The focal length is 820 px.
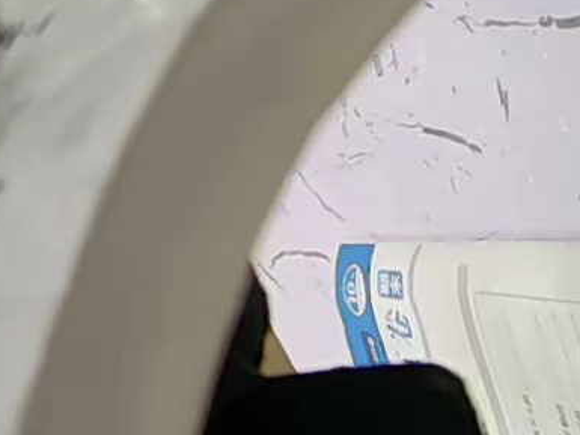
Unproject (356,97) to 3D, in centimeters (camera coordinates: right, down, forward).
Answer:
(2.7, -5.5, 40.8)

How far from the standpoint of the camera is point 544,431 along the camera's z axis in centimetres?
31.9

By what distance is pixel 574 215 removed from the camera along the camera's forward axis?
0.291 metres

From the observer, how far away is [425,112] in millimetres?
357

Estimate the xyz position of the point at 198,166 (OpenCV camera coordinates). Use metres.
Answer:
(-0.007, -0.004, 0.060)

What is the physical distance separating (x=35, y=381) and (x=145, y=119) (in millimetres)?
20

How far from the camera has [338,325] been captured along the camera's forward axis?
48.2 centimetres

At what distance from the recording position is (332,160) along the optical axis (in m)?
0.447

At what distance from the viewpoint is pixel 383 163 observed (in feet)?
1.312

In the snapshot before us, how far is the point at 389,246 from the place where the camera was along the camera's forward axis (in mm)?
399

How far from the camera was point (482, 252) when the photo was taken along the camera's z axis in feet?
1.081

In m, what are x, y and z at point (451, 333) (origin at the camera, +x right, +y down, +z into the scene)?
(0.059, 0.046, 0.358)

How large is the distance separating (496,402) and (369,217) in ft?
0.372

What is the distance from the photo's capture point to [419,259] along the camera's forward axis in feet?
1.216

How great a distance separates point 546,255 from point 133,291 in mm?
257
